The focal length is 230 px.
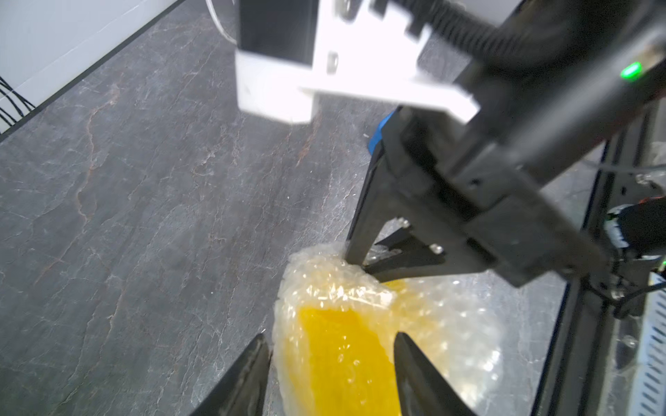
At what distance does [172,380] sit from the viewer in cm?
23.9

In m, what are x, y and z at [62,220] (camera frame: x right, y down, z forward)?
(-0.319, 0.012, 0.277)

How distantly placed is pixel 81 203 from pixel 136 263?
4.16 inches

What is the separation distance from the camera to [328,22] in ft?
0.254

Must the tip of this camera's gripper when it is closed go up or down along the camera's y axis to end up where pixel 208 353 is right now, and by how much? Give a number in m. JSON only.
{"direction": "down", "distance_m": 0.093}

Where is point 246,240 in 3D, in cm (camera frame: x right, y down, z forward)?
(-10.3, 3.5, 28.5)

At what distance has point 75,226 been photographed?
0.904ft

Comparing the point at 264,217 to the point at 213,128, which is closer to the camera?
the point at 264,217

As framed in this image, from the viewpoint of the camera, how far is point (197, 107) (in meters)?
0.335

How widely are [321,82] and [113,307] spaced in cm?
32.2

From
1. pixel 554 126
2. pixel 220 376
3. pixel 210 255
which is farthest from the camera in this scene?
pixel 210 255

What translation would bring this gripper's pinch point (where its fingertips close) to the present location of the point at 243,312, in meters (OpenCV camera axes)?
(-0.098, 0.058, 0.167)

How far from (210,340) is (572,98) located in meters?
0.317

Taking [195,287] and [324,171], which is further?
[324,171]

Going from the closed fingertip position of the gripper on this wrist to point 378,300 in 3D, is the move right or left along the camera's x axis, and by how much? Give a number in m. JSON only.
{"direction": "right", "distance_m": 0.028}

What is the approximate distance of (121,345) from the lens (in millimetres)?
244

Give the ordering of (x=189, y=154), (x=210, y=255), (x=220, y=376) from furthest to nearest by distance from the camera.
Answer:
(x=189, y=154) > (x=210, y=255) > (x=220, y=376)

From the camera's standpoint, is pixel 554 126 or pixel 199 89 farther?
pixel 199 89

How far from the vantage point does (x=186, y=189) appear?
0.298 m

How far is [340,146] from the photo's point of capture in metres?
0.333

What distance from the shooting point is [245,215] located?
0.964ft

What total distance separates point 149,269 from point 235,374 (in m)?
0.266

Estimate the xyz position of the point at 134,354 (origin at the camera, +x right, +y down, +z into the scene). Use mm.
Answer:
(-205, 142, 243)

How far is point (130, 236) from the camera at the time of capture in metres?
0.276

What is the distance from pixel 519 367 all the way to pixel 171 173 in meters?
0.478

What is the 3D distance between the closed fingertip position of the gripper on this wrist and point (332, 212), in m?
0.214

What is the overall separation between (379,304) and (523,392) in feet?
0.875
